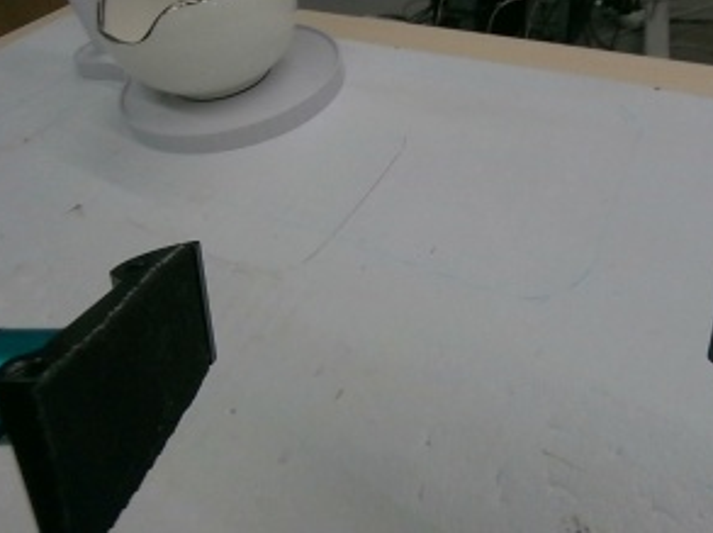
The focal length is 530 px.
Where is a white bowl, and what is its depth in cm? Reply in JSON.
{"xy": [198, 3], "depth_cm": 30.7}
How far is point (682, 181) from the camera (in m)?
0.284
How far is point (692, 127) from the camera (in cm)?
31.6
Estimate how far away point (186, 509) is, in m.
0.193
